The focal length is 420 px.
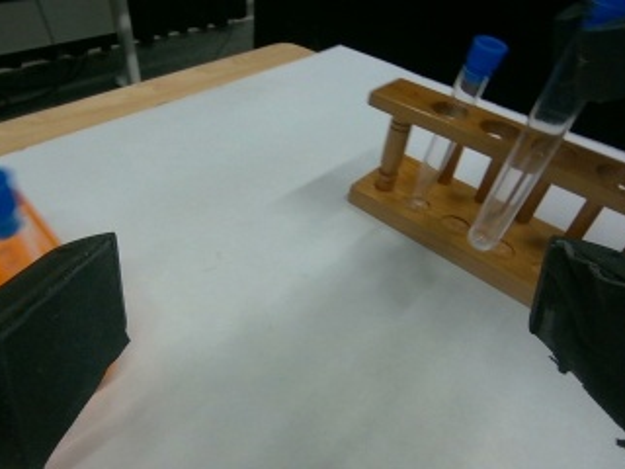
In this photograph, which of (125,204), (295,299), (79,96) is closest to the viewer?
(295,299)

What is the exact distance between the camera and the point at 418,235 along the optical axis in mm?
287

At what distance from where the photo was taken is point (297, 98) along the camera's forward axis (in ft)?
1.434

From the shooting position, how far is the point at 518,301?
10.28 inches

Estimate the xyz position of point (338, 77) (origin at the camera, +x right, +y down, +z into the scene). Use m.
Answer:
(0.029, -0.180, 0.485)

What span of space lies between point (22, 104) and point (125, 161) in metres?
1.626

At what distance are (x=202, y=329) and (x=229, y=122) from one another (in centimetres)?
22.7

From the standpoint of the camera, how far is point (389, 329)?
0.775 ft

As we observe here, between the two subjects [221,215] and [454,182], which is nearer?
[221,215]

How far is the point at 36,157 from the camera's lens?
1.045 feet

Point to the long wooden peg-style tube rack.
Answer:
(545, 208)

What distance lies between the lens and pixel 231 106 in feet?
1.342

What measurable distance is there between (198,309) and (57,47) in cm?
208.6

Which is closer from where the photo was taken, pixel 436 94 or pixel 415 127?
pixel 436 94

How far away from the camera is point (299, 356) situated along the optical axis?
8.55 inches

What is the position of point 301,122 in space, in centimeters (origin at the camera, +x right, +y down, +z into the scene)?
(-1.1, -10.6, 40.0)

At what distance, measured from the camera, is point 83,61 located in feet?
6.166

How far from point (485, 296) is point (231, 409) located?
6.43 inches
